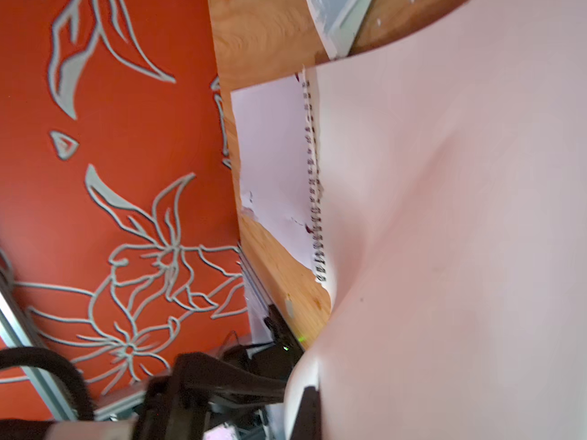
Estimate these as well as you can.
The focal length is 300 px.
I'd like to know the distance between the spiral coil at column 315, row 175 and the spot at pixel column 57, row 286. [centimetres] 58.1
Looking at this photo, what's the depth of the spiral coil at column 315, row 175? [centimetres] 29.0
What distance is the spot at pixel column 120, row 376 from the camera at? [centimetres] 73.1
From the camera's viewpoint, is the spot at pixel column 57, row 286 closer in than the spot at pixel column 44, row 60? No.
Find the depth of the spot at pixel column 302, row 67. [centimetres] 27.3
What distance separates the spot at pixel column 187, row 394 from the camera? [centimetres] 20.1
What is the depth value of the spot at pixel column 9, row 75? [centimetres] 49.1
